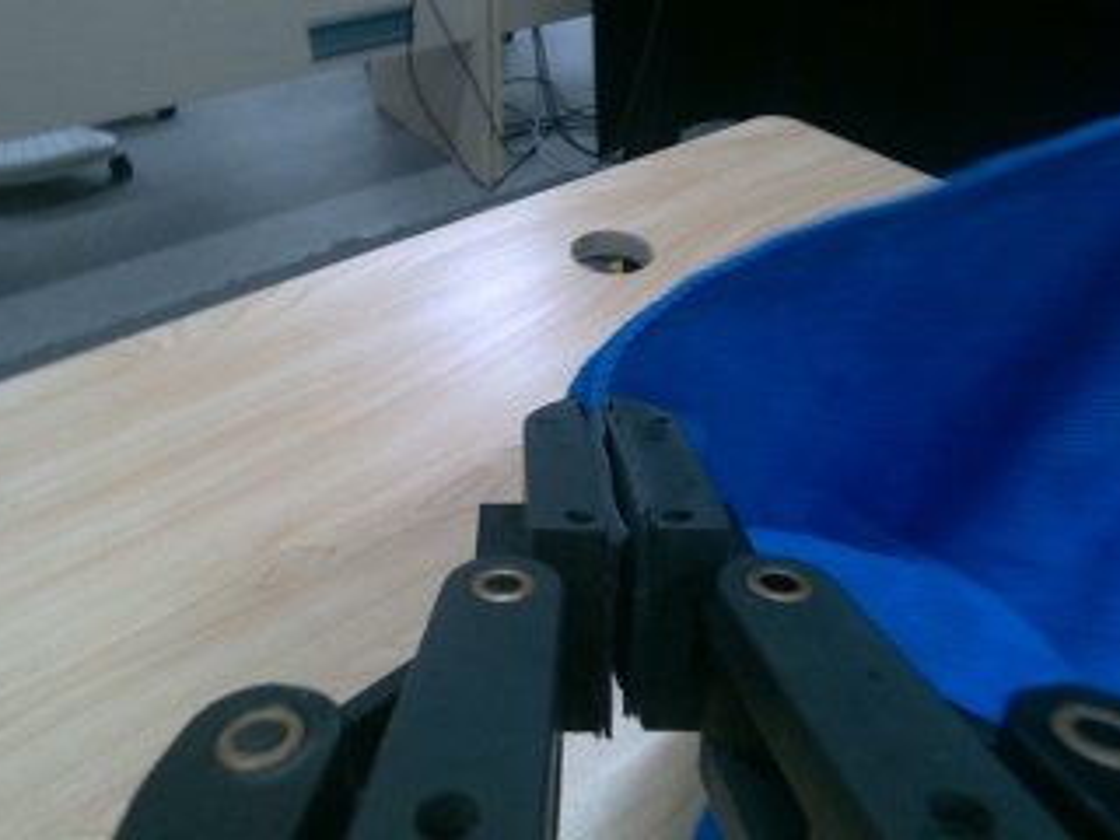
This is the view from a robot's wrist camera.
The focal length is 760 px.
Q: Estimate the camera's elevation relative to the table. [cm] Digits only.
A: 24.7
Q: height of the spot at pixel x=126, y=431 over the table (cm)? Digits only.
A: 0.0
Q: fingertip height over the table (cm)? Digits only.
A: 16.2
